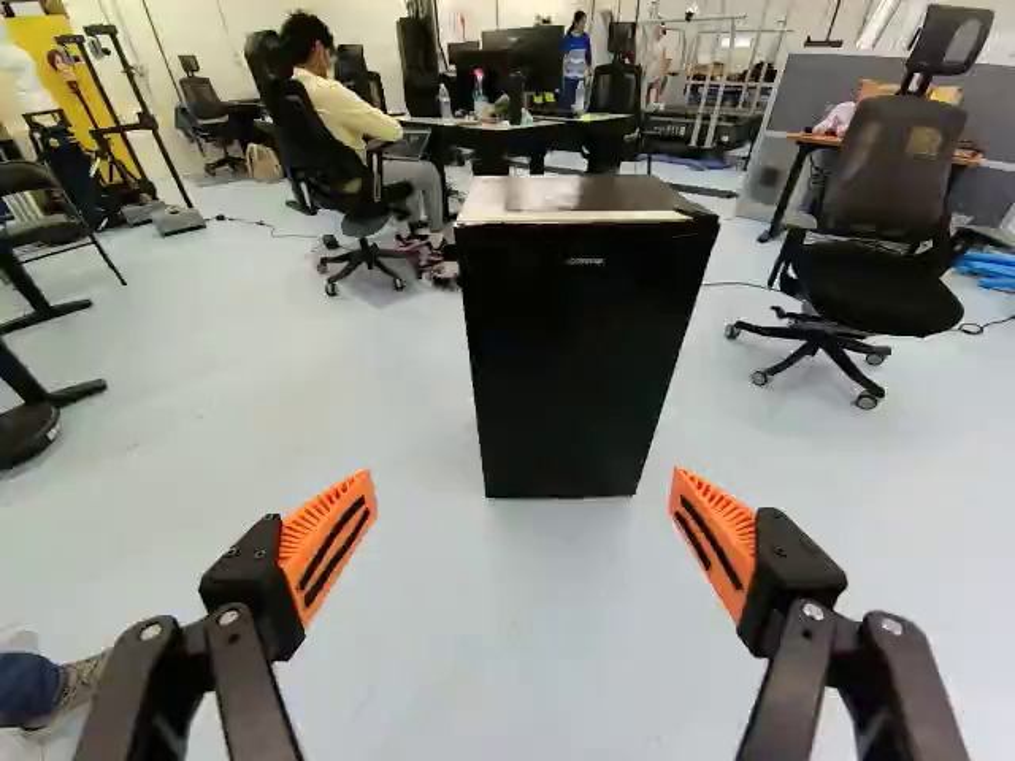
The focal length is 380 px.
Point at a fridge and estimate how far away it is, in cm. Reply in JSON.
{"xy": [579, 357], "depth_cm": 83.1}
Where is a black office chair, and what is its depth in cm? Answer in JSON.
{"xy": [880, 238], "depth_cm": 140.5}
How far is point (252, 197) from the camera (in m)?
4.333
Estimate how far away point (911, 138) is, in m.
1.266
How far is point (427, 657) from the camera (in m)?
0.845
